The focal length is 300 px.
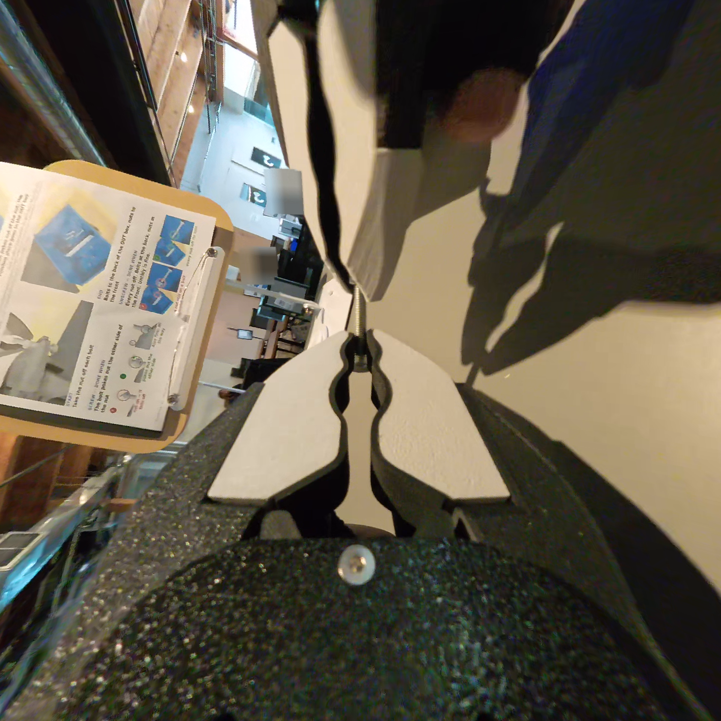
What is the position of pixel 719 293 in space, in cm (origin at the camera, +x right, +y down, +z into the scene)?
(9.7, -1.8, 8.2)

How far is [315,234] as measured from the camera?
12.6 centimetres

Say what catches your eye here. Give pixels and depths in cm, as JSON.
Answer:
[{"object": "printed instruction sheet", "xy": [78, 304], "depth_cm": 36.4}, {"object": "bolt", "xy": [359, 312], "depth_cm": 12.9}]

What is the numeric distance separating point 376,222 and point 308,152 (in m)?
0.042

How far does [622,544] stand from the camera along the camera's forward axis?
0.087 metres

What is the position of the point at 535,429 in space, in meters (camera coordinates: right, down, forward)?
(0.069, 0.027, 0.119)

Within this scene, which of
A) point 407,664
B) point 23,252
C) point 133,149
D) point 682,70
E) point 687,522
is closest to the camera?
point 407,664

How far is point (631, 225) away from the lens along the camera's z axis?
10.5 centimetres

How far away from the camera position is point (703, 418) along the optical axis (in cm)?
7.9

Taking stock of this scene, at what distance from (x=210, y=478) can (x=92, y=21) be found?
361.0 cm

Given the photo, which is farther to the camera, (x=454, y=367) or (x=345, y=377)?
(x=454, y=367)

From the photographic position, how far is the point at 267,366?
2.823m

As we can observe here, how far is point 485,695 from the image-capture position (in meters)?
0.038

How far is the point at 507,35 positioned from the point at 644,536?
137 millimetres

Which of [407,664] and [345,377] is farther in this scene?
[345,377]

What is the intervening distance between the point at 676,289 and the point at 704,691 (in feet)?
0.327

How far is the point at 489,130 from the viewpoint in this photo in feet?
0.300

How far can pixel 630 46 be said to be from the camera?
0.120 metres
